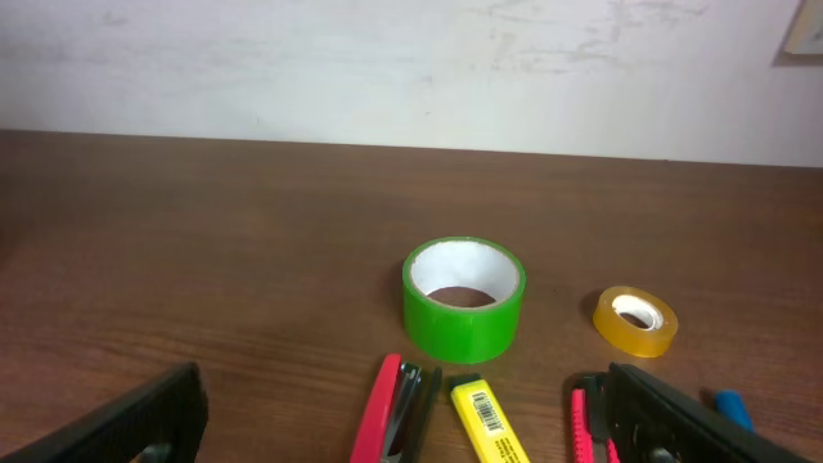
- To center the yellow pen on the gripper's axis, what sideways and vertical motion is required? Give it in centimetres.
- 4.9 centimetres right and 13.3 centimetres down.
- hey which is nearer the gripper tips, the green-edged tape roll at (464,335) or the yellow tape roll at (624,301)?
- The green-edged tape roll is closer.
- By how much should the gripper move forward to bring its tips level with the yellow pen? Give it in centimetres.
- Something like 9.0 centimetres.
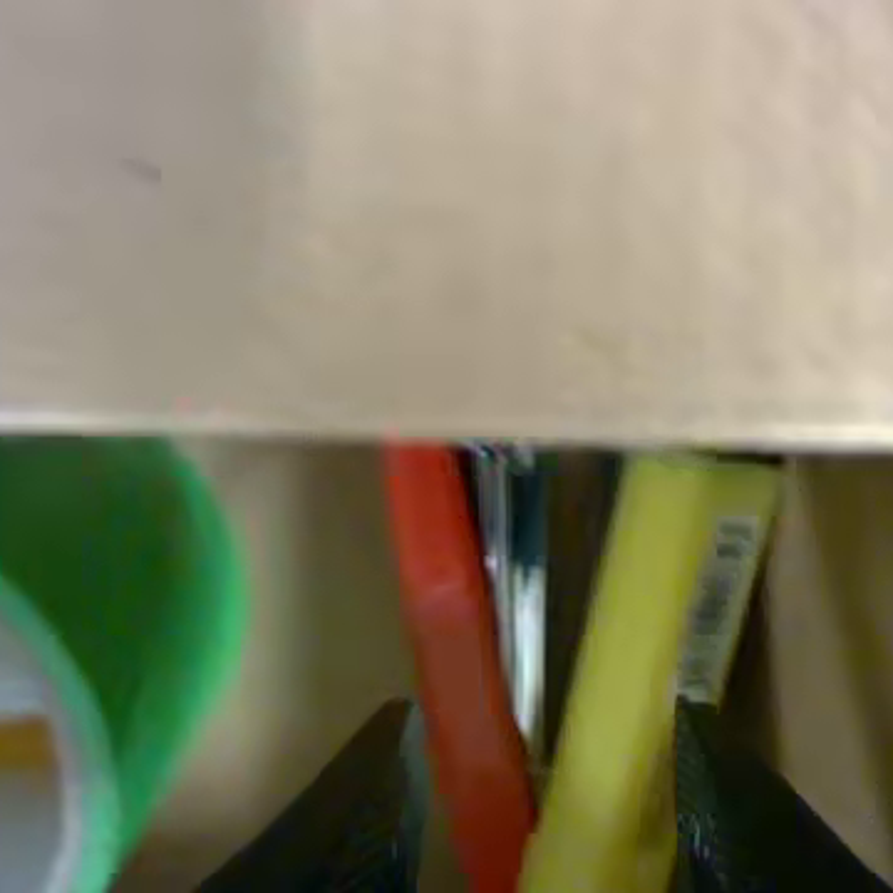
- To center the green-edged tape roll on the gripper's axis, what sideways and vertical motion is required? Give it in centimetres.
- 6.8 centimetres left and 1.4 centimetres up.
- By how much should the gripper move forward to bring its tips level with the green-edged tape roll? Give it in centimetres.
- Something like 2.5 centimetres.
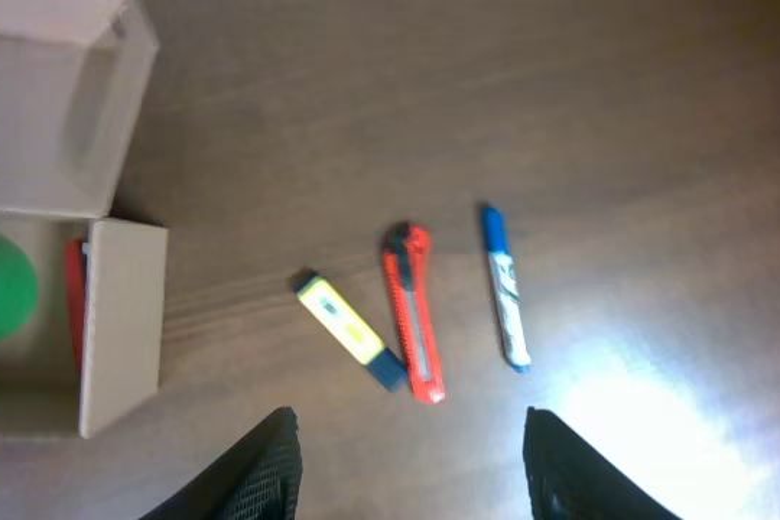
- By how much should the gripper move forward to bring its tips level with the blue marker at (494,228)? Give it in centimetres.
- Something like 29.8 centimetres.
